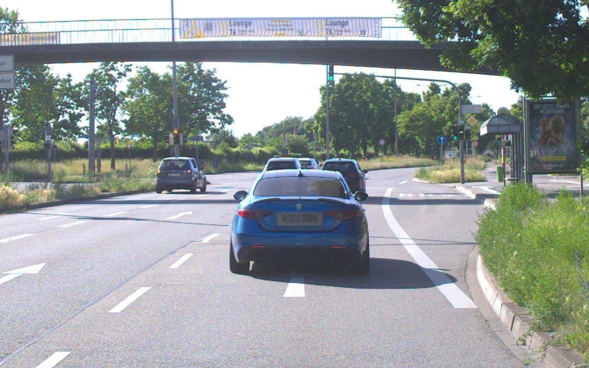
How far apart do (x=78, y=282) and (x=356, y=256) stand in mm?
3643

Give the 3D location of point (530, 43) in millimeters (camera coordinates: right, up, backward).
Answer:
(3840, 2270, -23017)

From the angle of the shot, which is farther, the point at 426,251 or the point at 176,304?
the point at 426,251

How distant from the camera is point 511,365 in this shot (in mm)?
11079

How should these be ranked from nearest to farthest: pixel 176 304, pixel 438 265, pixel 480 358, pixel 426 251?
pixel 480 358, pixel 176 304, pixel 438 265, pixel 426 251

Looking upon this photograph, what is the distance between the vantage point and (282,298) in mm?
16363

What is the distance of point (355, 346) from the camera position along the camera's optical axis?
1232 cm

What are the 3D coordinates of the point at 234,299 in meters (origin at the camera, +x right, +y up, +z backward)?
(-0.69, -1.31, -16.27)

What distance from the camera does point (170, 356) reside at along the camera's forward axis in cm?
1156

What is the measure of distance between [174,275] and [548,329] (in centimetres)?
838

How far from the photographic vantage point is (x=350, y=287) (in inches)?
706

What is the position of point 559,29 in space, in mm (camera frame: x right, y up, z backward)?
(4231, 2460, -22637)

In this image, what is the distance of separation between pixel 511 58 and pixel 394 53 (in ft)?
111

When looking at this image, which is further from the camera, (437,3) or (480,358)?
(437,3)

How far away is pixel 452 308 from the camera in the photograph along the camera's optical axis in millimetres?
15330

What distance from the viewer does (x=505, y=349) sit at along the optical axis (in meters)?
12.1

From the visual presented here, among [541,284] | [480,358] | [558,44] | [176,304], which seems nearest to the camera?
[480,358]

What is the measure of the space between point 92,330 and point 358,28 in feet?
142

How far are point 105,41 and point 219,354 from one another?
150 ft

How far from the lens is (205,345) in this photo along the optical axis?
1224 centimetres

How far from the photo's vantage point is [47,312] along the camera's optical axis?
14765 millimetres

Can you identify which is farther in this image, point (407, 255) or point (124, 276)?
point (407, 255)

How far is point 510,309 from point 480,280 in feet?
14.9
